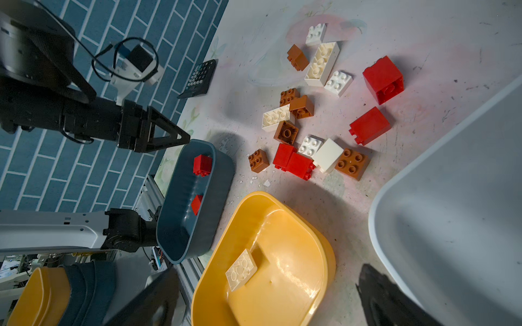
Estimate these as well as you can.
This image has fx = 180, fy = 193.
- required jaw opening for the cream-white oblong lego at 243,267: 0.039 meters
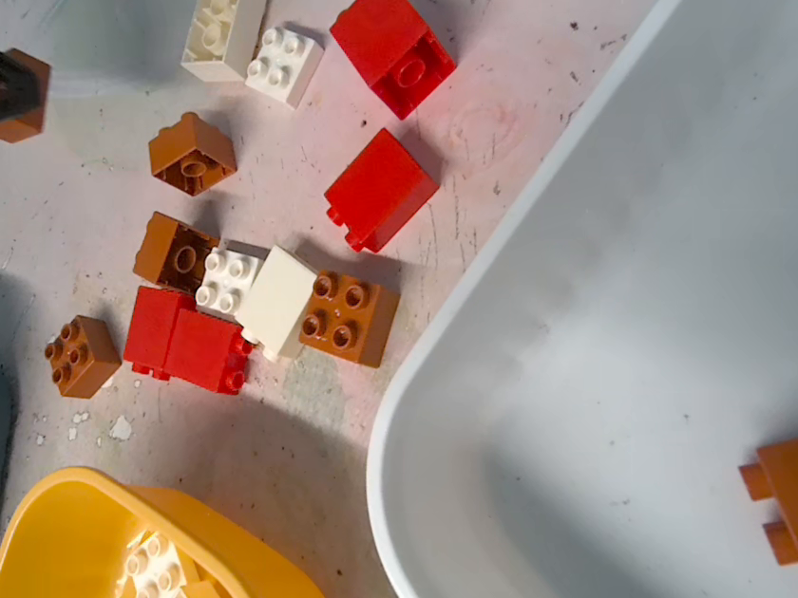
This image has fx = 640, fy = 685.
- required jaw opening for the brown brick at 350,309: 0.037 meters
